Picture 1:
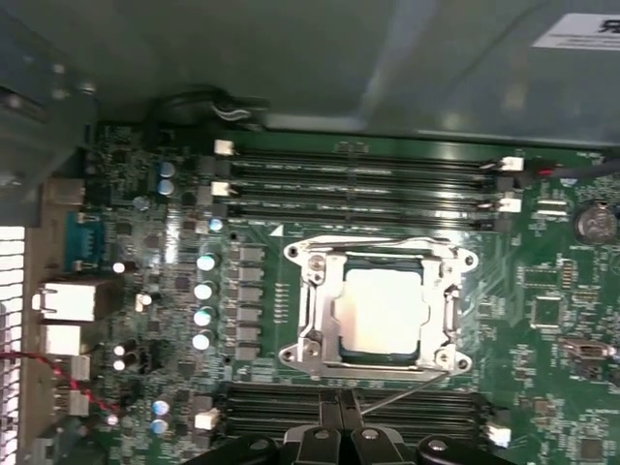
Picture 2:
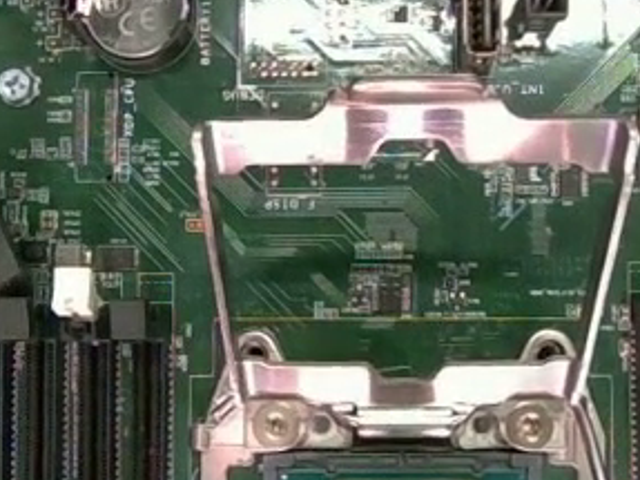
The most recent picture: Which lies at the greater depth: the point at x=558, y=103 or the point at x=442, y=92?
Looks like the point at x=558, y=103.
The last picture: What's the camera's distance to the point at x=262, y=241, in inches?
Depth: 6.7 inches.
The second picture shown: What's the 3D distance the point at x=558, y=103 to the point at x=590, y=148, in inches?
Approximately 2.0 inches.
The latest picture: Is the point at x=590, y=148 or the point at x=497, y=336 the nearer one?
The nearer one is the point at x=590, y=148.
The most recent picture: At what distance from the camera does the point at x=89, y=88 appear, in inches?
Roughly 6.8 inches.
